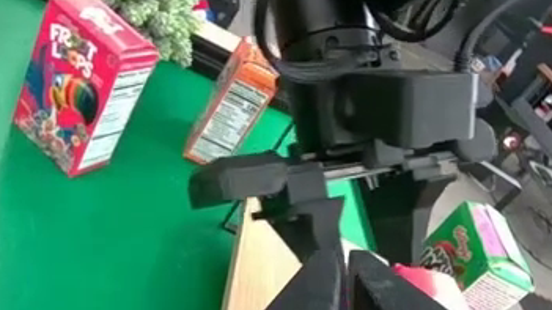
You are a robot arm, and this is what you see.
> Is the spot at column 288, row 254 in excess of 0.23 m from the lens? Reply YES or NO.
YES
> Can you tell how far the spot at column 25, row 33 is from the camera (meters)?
about 0.541 m
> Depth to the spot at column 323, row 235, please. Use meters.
about 0.265 m
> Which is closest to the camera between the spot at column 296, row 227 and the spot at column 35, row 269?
the spot at column 296, row 227
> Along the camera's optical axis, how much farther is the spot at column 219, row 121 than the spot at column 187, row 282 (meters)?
about 0.099 m
